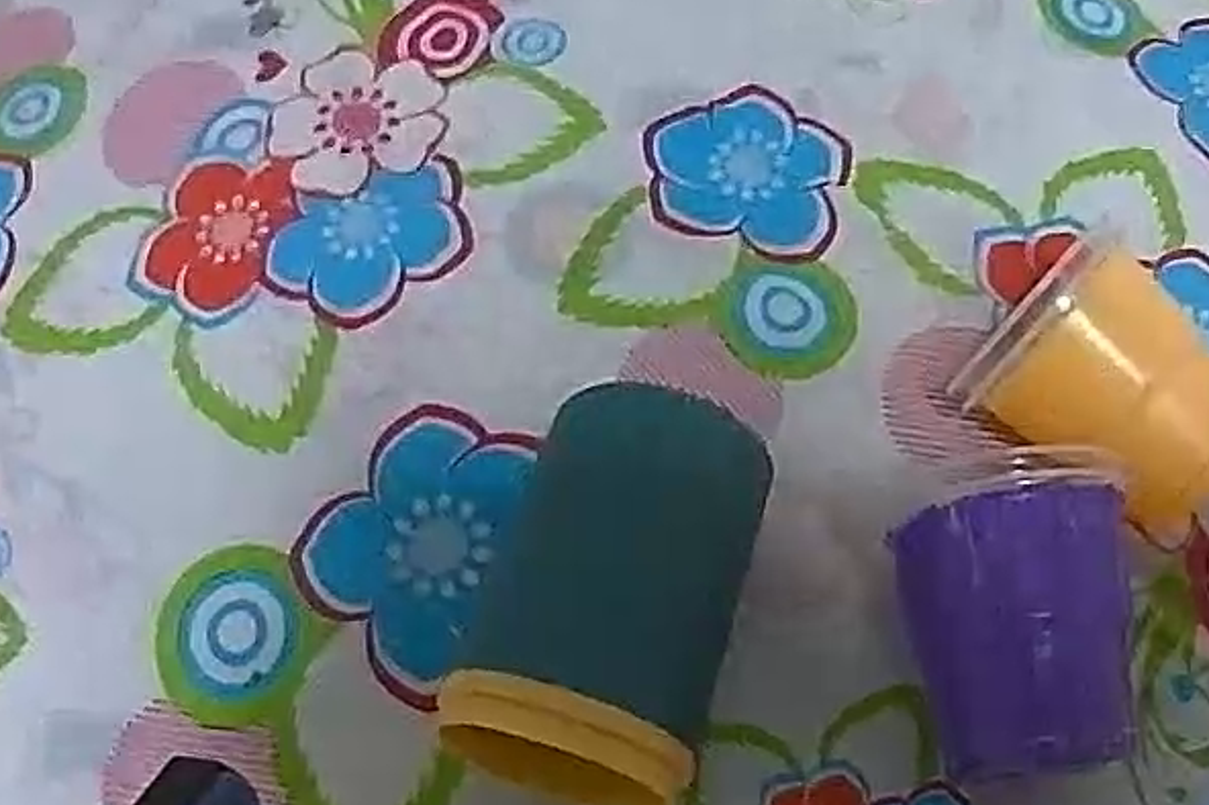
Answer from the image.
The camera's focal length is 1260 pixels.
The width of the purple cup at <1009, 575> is 6.0 cm.
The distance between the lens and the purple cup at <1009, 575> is 31.8 cm.
